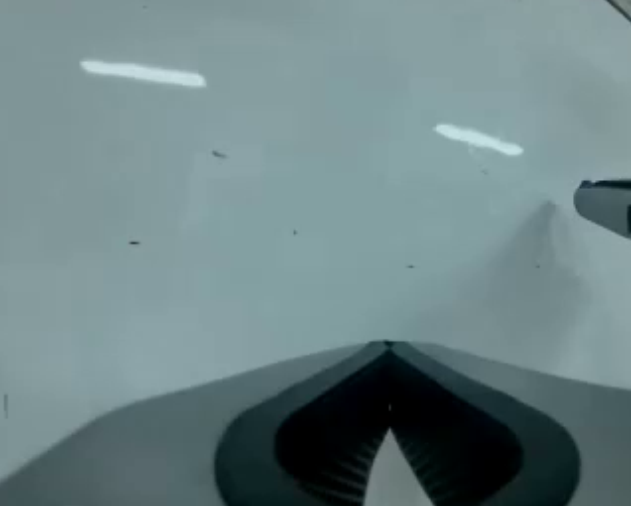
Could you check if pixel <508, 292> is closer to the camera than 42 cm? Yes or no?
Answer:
Yes.
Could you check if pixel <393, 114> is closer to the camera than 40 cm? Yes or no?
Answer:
Yes.
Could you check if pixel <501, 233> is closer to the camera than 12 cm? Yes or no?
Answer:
No.
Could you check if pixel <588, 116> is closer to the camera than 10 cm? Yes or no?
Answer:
No.
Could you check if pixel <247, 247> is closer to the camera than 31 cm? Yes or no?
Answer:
Yes.
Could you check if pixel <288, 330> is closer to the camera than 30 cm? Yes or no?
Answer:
Yes.
